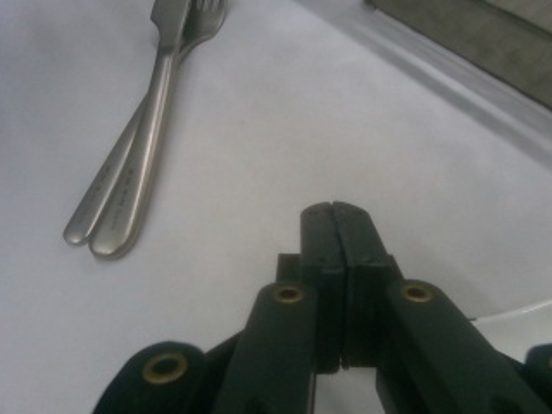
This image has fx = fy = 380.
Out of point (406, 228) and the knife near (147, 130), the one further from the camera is the knife near (147, 130).
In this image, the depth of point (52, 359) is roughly 14.2 centimetres.
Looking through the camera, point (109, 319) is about 14.6 centimetres away.
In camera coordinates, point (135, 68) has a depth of 21.8 centimetres.
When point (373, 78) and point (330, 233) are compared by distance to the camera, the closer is point (330, 233).
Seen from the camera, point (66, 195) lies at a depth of 18.0 centimetres.
